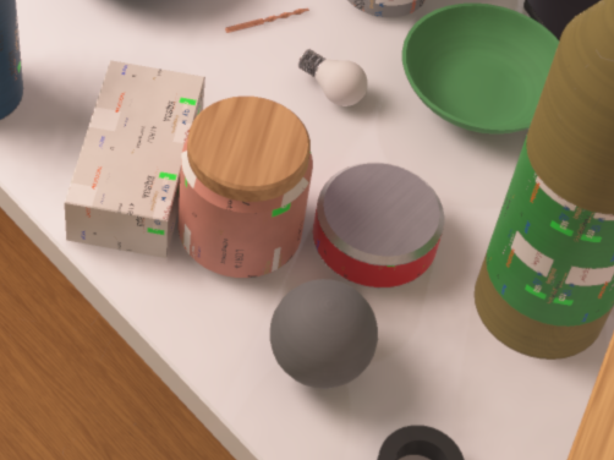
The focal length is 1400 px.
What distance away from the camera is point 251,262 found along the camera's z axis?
897mm

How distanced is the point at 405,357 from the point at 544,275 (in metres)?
0.11

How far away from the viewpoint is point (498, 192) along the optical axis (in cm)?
98.3

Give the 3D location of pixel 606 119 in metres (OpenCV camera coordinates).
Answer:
(0.155, -0.057, 0.725)

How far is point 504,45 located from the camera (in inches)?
41.50

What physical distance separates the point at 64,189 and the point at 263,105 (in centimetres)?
16.1

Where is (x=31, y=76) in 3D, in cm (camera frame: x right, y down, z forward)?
(-19.9, -11.1, 100.3)

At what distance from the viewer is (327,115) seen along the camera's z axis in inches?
39.75

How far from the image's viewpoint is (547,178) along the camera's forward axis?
2.572 ft

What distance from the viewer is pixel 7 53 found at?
92.9 centimetres

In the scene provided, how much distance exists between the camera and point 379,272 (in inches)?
35.59

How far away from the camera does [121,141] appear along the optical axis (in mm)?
921

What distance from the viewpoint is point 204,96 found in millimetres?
1009

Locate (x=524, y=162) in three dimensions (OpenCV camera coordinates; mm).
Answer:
(125, -39, 808)
